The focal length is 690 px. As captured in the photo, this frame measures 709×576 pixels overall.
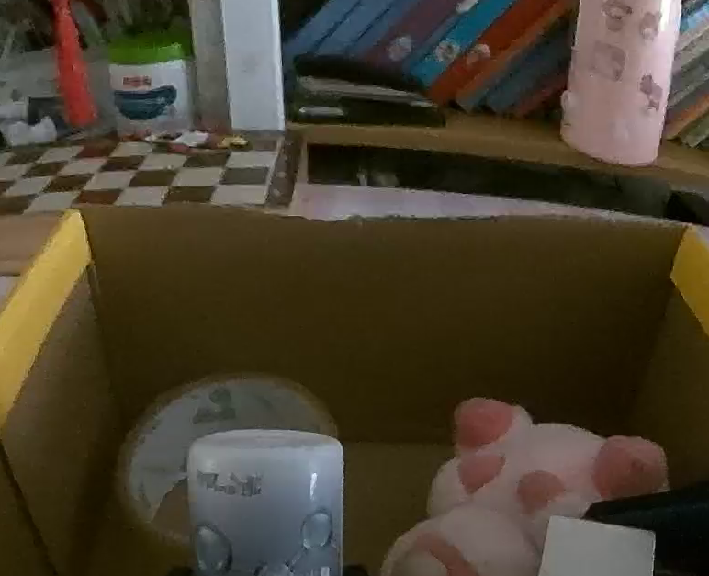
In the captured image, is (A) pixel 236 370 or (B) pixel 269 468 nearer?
(B) pixel 269 468

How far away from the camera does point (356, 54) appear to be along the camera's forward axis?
1.889 feet

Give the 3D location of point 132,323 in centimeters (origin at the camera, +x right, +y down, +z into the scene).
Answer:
(-8.6, 1.3, 25.7)

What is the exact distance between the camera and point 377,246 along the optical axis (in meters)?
0.24

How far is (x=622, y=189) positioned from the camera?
604 mm

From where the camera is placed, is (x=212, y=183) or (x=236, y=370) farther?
(x=212, y=183)

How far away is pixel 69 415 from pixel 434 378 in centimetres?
14.0

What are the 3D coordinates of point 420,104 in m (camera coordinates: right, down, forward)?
(0.057, -0.156, 0.564)

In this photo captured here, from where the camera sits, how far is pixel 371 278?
249 mm

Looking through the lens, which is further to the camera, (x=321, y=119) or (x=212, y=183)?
(x=321, y=119)

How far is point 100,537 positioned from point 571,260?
0.680ft

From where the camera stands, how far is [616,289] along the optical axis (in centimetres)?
24.9

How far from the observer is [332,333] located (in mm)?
260

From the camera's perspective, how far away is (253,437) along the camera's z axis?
5.17 inches

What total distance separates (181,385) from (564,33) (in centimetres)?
45.8

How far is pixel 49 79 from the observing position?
2.086 feet

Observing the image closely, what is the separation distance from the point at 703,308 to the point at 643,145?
13.28 inches

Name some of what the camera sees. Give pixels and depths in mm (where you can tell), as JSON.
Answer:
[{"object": "chessboard", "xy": [124, 186], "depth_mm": 426}, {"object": "tape roll", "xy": [220, 425]}, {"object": "open yellow-rimmed cardboard box", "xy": [381, 306], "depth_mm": 254}, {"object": "pink plush paw", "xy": [528, 508], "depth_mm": 185}, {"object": "pink cup", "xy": [624, 58], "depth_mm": 480}, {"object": "charger", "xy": [597, 568], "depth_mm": 142}]
